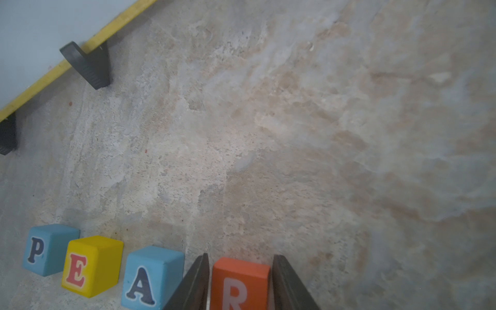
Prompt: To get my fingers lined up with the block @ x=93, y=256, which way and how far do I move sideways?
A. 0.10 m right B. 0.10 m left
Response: B

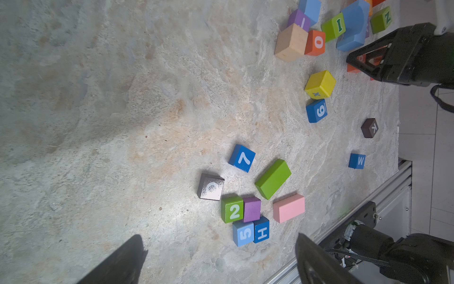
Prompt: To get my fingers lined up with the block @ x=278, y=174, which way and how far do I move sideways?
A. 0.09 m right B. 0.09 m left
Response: A

